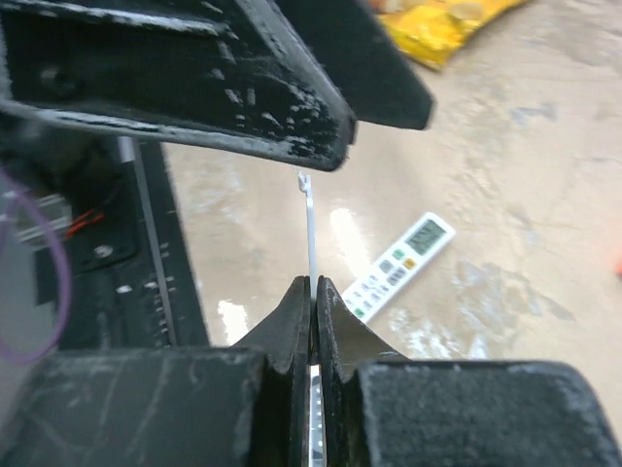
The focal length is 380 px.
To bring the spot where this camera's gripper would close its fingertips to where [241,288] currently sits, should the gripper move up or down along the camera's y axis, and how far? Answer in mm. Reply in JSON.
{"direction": "down", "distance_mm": 33}

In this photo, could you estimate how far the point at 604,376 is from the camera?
339mm

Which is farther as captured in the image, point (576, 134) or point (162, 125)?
point (576, 134)

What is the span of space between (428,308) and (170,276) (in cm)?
27.3

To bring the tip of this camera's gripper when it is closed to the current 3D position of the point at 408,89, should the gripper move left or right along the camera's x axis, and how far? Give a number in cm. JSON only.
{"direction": "right", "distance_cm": 3.5}

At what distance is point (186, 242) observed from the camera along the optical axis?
1.404 feet

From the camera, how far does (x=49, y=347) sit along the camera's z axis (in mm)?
384

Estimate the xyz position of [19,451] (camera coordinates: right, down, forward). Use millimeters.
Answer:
(-23, 16, 29)

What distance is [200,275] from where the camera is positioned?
409 mm

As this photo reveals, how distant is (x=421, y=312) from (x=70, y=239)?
1.288 feet

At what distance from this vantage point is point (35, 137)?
0.330m

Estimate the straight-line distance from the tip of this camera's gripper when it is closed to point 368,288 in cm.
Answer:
22.7

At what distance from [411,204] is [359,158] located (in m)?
0.085

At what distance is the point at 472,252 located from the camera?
39.4 cm

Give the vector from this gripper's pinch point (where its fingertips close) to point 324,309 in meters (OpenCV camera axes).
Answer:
(0.003, 0.002, -0.042)

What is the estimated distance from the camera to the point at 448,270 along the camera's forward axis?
0.389m

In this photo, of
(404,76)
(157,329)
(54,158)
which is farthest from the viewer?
(157,329)

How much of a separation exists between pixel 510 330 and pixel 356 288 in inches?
5.97

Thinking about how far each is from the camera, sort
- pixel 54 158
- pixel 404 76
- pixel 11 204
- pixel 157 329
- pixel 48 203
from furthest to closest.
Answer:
pixel 11 204
pixel 48 203
pixel 157 329
pixel 54 158
pixel 404 76

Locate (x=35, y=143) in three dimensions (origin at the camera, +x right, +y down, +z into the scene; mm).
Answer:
(-247, -83, 329)

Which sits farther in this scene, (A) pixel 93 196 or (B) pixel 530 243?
(A) pixel 93 196

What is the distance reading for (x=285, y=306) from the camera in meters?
0.109

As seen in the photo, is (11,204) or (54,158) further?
(11,204)

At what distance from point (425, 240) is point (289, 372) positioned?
0.360m

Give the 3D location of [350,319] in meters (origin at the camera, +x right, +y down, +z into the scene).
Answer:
(0.008, 0.021, 0.099)

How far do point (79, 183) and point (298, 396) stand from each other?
0.436m

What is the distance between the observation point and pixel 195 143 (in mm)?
87
